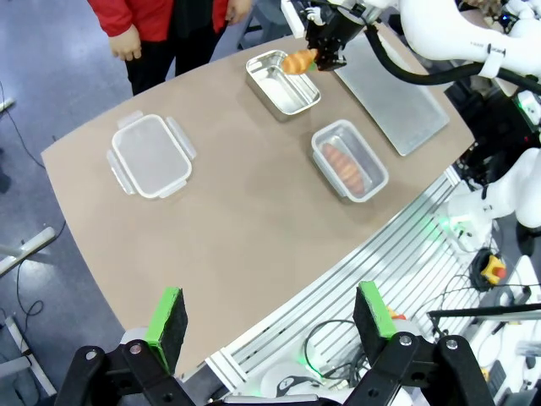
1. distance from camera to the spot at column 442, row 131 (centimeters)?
87.8 cm
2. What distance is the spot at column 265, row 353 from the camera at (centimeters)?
72.1 cm
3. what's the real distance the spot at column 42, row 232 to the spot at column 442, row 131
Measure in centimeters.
183.9 cm
